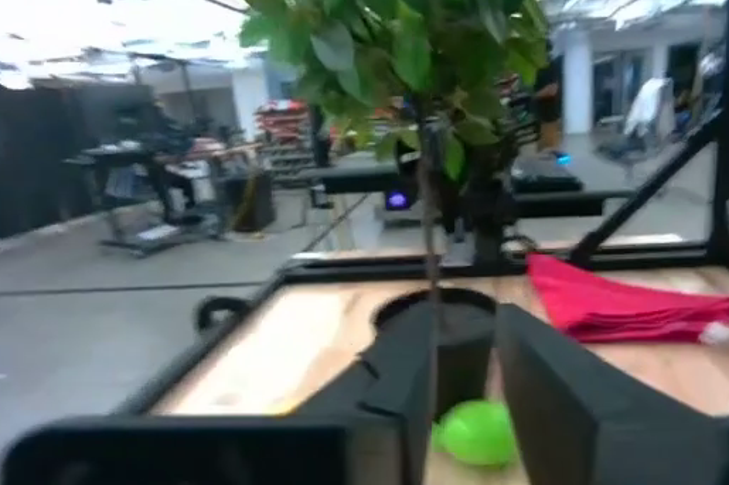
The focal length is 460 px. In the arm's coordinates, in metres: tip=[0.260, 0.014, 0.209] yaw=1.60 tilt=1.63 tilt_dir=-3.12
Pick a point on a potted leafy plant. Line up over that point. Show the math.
Potted leafy plant: at (418, 44)
Where the gripper would land: below the image
Error right in the image ≈ -0.005 m
Error up in the image ≈ 0.227 m
Image right, in the arm's axes = (cos(yaw), sin(yaw)) = (cos(1.60), sin(1.60)) = (-0.029, 1.000)
Image up, in the arm's axes = (-sin(yaw), cos(yaw)) = (-1.000, -0.029)
Move = error right × image right + error up × image up = -0.005 × (-0.029, 1.000) + 0.227 × (-1.000, -0.029) = (-0.227, -0.012) m
New position = tip + move = (0.260, 0.014) + (-0.227, -0.012) = (0.033, 0.002) m
Distance to move = √((-0.227)² + (-0.012)²) = 0.227 m
Lined up before moving (within 0.02 m)? 0.227 ≥ 0.02, so no
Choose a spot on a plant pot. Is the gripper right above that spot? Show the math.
Plant pot: at (469, 307)
Where the gripper would land: below the image
Error right in the image ≈ 0.023 m
Error up in the image ≈ 0.350 m
Image right, in the arm's axes = (cos(yaw), sin(yaw)) = (cos(1.60), sin(1.60)) = (-0.029, 1.000)
Image up, in the arm's axes = (-sin(yaw), cos(yaw)) = (-1.000, -0.029)
Move = error right × image right + error up × image up = 0.023 × (-0.029, 1.000) + 0.350 × (-1.000, -0.029) = (-0.351, 0.013) m
New position = tip + move = (0.260, 0.014) + (-0.351, 0.013) = (-0.091, 0.027) m
Distance to move = √((-0.351)² + 0.013²) = 0.351 m
Lined up (within 0.02 m)? 0.351 ≥ 0.02, so no
